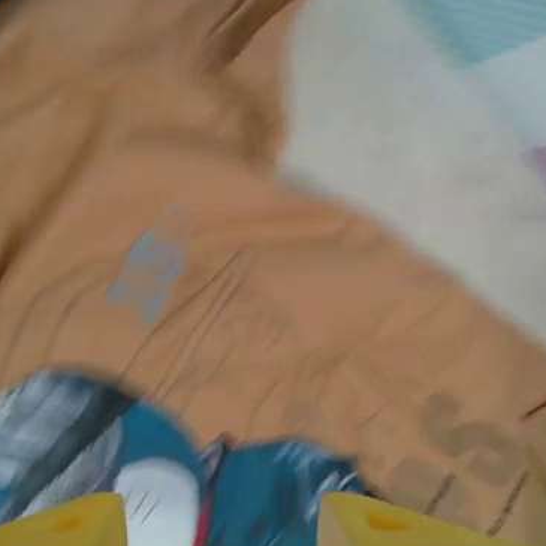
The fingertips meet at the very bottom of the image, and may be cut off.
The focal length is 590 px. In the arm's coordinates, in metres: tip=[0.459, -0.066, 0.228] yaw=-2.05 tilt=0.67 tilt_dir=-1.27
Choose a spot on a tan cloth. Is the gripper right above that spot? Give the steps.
Tan cloth: pixel (51, 202)
Where the gripper would land: (2, 378)
Gap right in the picture: about 0.022 m
Gap up in the picture: about 0.083 m
Picture right, in the arm's axes = (cos(yaw), sin(yaw)) = (cos(-2.05), sin(-2.05)) = (-0.461, -0.887)
Picture up, in the arm's axes = (-sin(yaw), cos(yaw)) = (0.887, -0.461)
Move = gap right * picture right + gap up * picture up = 0.022 * (-0.461, -0.887) + 0.083 * (0.887, -0.461) = (0.063, -0.058) m
Goal = tip + move = (0.459, -0.066) + (0.063, -0.058) = (0.522, -0.124) m
Length of the move = sqrt(0.063^2 + (-0.058)^2) = 0.086 m
Lined up (within 0.02 m)? 0.086 >= 0.02, so no
